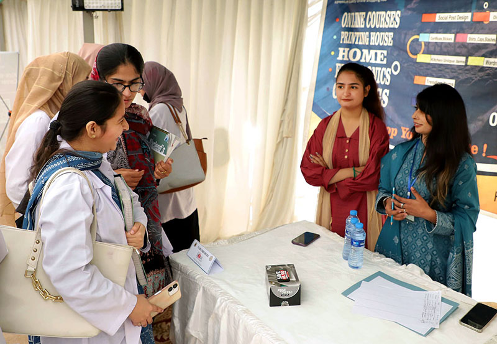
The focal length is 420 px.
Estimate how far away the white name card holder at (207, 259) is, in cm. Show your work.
Endpoints: (192, 243), (222, 270)
True size ≈ 16.8 cm
Size in the image = √((222 - 192)² + (270 - 243)²) = 40 px
Distance from the camera = focal length × true size / size in the image = 420 × 16.8 / 40 = 176.4 cm
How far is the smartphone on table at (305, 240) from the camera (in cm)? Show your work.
Endpoints: (291, 242), (319, 235)
True size ≈ 13.8 cm
Size in the image = √((319 - 291)² + (242 - 235)²) = 29 px
Distance from the camera = focal length × true size / size in the image = 420 × 13.8 / 29 = 199.9 cm
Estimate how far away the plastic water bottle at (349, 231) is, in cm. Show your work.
Endpoints: (356, 210), (342, 257)
True size ≈ 20.7 cm
Size in the image = √((356 - 342)² + (257 - 210)²) = 49 px
Distance from the camera = focal length × true size / size in the image = 420 × 20.7 / 49 = 177.4 cm
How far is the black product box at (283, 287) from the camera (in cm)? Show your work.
Endpoints: (283, 264), (283, 306)
True size ≈ 14.9 cm
Size in the image = 306 - 264 = 42 px
Distance from the camera = focal length × true size / size in the image = 420 × 14.9 / 42 = 149.0 cm
